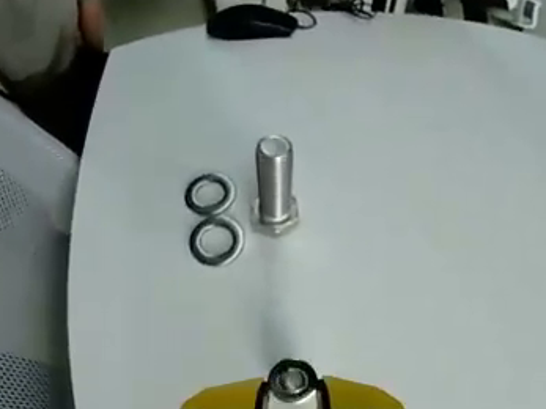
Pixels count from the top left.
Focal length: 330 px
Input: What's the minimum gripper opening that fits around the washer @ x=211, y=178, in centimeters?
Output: I'd estimate 3.7 cm.
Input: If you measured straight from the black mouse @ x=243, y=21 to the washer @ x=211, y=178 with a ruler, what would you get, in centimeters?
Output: It comes to 23.7 cm.
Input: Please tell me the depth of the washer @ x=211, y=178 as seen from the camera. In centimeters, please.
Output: That's 23.9 cm.
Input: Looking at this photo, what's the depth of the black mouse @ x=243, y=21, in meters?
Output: Its depth is about 0.341 m.
